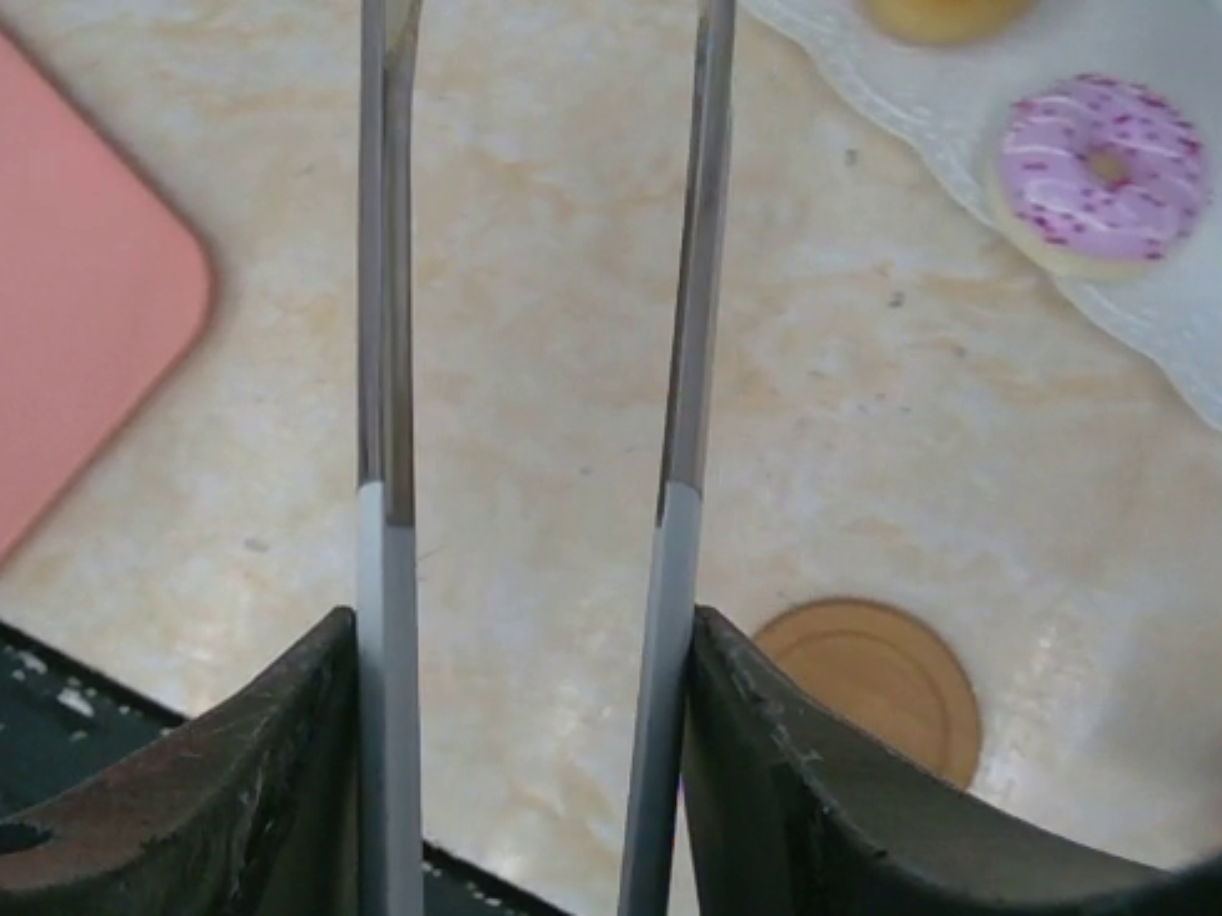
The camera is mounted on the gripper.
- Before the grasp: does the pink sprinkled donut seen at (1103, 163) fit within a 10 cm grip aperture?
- Yes
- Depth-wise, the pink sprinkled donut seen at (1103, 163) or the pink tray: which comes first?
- The pink sprinkled donut is nearer.
